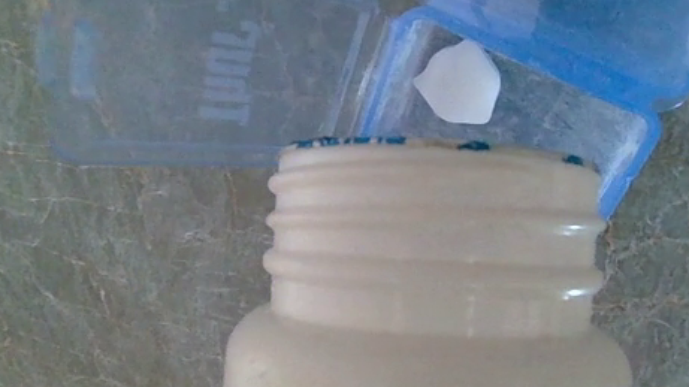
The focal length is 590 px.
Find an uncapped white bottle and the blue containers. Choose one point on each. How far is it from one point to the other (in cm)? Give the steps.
Uncapped white bottle: at (428, 353), depth: about 6.0 cm
Blue containers: at (592, 136), depth: about 8.9 cm
Offset in the image plane: about 3.8 cm
Depth offset = 8.9 - 6.0 = 2.9 cm
Distance = sqrt(offset in the image plane^2 + depth offset^2) = sqrt(3.8^2 + 2.9^2) = 4.8 cm
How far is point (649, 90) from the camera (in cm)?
7.3
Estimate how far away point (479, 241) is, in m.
0.06
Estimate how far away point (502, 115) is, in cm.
9.9
